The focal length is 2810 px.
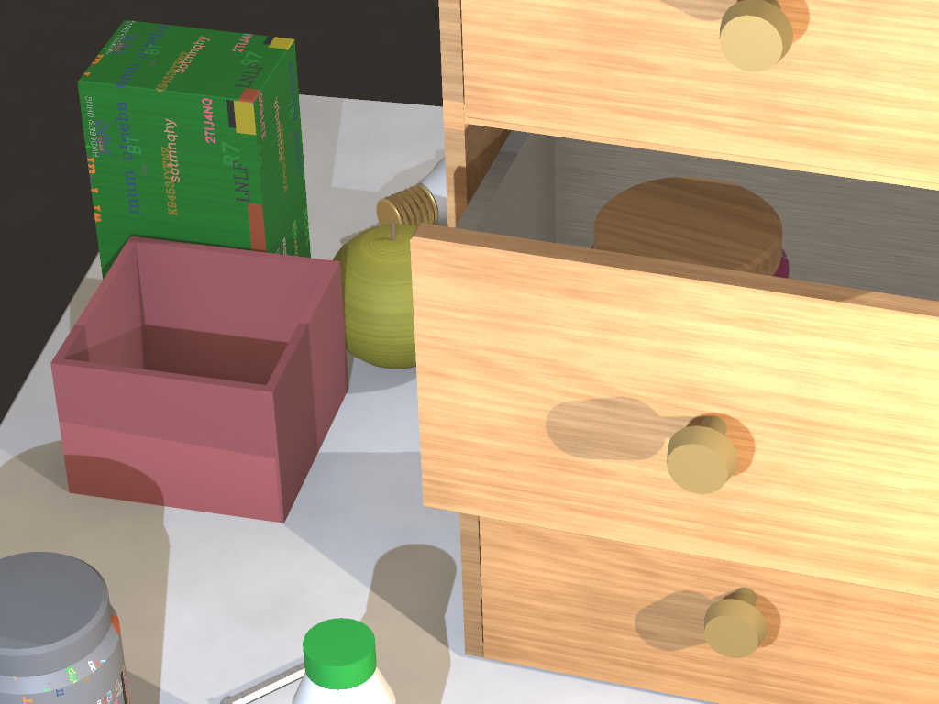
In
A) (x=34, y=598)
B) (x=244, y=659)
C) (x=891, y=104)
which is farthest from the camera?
(x=244, y=659)

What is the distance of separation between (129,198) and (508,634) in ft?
1.104

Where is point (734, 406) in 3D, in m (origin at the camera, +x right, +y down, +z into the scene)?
(0.102, 0.021, 1.084)

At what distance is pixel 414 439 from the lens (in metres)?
1.458

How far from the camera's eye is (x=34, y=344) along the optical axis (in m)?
3.139

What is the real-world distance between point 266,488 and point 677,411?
355mm

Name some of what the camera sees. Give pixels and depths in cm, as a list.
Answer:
- box (195, 140): 143.3 cm

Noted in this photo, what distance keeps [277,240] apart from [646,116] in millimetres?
411

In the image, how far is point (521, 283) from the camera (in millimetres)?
1082

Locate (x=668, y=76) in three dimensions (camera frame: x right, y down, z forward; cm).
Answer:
(7.7, -10.7, 109.2)

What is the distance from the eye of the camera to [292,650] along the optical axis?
52.30 inches

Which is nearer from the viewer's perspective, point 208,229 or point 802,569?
point 802,569

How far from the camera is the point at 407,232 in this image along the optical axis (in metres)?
1.486

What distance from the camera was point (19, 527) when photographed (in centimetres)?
140.9

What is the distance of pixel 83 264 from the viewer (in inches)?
128.60

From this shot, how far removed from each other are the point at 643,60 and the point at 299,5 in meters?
2.705

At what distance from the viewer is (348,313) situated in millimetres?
1471

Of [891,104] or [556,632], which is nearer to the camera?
[891,104]
